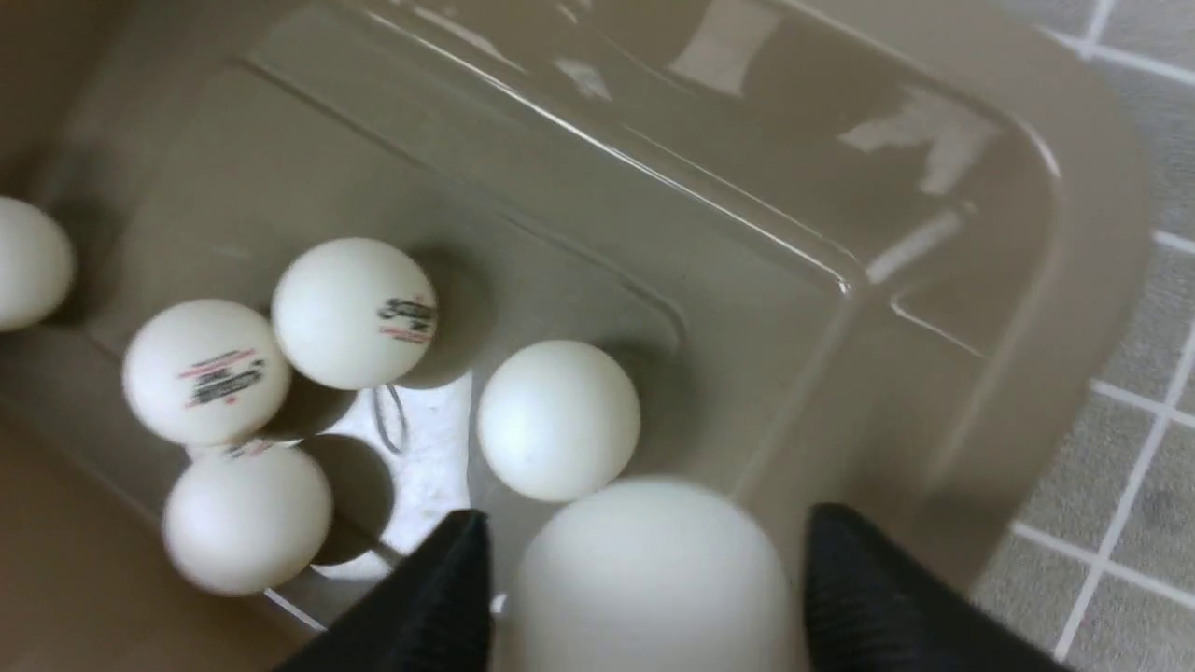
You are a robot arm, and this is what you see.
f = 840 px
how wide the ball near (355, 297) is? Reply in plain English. Around 4.0 centimeters across.
